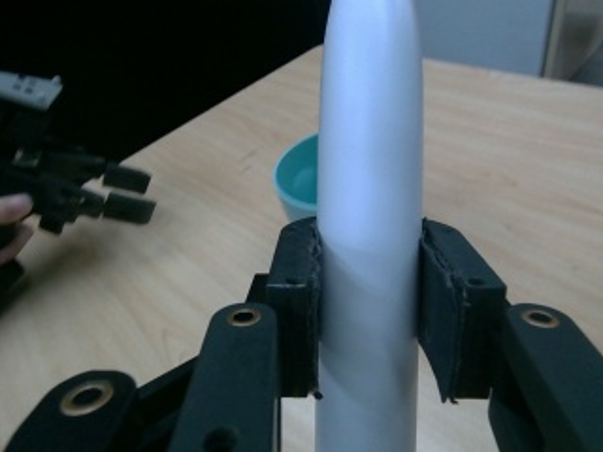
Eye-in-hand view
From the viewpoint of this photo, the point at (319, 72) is 0.593m away.
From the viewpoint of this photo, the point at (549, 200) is 0.320m away.
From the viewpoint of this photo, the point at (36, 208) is 0.325m away.
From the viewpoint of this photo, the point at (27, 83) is 0.327m away.
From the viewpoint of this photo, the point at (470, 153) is 0.387m away.
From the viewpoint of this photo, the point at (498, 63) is 1.421m away.
